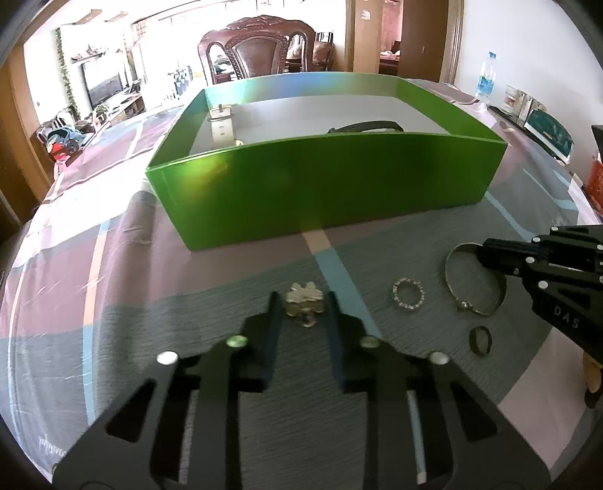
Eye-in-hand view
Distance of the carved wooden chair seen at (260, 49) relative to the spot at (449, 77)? About 37.2 in apart.
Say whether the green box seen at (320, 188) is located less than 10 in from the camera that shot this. Yes.
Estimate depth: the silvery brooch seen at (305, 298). Close to 4.9 in.
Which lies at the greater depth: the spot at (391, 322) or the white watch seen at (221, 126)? The white watch seen at (221, 126) is the farther one.
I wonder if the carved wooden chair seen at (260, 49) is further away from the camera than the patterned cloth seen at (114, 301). Yes.
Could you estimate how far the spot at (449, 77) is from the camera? The camera is 31.6 in from the spot at (449, 77).
